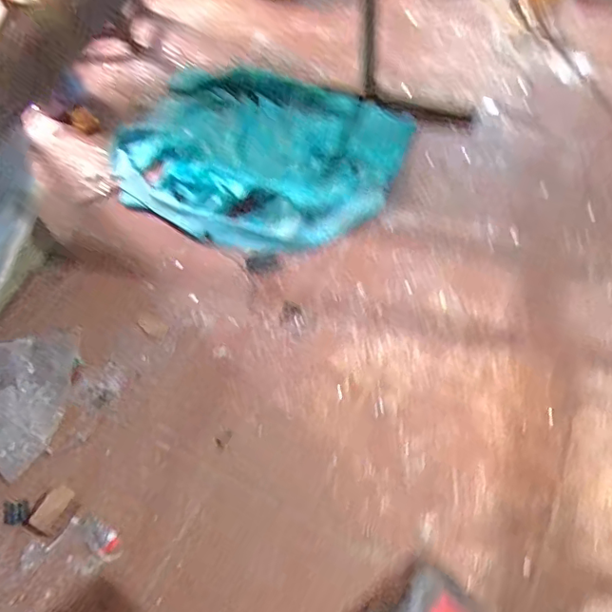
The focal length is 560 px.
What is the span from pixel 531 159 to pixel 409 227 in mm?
448

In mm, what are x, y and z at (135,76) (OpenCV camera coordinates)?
(-683, -919, 2226)

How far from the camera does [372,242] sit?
143.1 cm

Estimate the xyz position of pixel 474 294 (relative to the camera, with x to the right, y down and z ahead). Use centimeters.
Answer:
(40.0, -2.8, 131.7)

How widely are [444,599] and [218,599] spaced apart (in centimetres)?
72.7

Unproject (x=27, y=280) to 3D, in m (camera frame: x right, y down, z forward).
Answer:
(-0.716, -0.065, 1.427)

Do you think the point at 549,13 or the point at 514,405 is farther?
the point at 549,13

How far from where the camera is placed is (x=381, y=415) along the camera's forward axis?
117.0cm

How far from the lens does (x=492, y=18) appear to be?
210.7 cm

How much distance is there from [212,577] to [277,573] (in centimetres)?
12.1

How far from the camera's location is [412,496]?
1.067m

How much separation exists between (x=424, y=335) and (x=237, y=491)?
1.753 feet

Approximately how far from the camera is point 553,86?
173.2cm

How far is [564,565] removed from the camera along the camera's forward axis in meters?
0.987

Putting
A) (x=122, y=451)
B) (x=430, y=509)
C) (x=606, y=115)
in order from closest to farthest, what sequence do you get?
(x=430, y=509) → (x=122, y=451) → (x=606, y=115)

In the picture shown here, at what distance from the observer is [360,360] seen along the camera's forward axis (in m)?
1.251

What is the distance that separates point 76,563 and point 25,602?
110 mm

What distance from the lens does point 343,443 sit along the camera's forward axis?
1135 mm

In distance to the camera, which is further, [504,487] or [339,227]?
[339,227]

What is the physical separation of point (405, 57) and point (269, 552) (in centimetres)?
169.3

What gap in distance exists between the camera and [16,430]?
45.73 inches

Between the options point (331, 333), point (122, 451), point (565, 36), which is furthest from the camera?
point (565, 36)
